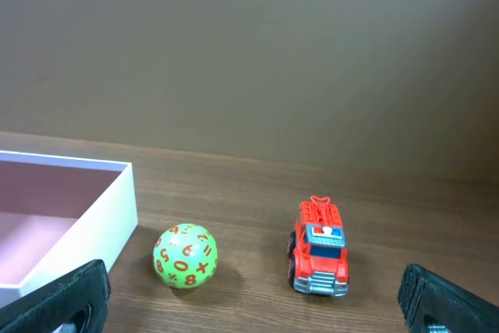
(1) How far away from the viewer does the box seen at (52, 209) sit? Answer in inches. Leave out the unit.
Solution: 15.1
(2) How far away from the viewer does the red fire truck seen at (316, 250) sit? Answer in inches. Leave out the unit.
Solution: 11.9
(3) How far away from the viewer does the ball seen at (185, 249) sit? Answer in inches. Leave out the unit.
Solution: 11.1
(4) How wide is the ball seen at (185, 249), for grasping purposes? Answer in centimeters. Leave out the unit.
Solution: 6.2
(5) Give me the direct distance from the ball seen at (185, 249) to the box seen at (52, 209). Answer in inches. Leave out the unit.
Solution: 8.8
